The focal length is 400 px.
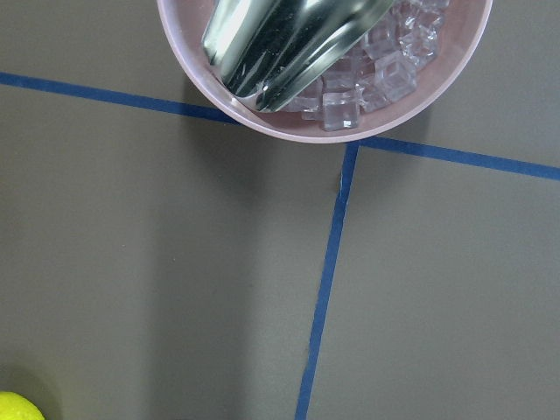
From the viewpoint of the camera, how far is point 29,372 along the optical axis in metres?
0.370

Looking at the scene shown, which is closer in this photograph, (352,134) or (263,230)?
(352,134)

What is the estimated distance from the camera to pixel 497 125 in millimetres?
333

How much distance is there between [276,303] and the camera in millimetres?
353

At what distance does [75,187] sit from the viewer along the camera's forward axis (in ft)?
1.165

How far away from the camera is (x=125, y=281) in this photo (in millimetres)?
359

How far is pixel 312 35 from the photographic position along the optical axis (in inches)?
10.27

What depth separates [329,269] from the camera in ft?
1.145

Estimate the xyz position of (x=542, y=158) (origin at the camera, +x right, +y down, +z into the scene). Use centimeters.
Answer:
(21.6, -4.1, 33.3)

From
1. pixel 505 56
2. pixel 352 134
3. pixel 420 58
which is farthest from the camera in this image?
pixel 505 56

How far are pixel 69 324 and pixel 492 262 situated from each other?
0.374m

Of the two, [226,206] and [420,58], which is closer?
[420,58]

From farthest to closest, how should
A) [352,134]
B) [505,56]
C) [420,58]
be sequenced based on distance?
[505,56], [420,58], [352,134]

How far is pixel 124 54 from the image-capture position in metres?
0.344

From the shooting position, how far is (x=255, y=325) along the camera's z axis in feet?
1.167

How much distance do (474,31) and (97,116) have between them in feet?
0.971

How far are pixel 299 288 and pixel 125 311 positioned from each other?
157mm

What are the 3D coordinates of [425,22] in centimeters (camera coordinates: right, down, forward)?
(10.1, -13.1, 28.3)

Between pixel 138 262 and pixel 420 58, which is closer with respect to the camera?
pixel 420 58

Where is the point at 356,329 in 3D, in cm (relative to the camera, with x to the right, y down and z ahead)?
(6.6, 10.5, 35.2)

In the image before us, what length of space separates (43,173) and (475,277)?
38.5 centimetres

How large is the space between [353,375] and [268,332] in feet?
0.275

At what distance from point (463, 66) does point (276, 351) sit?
0.872 ft
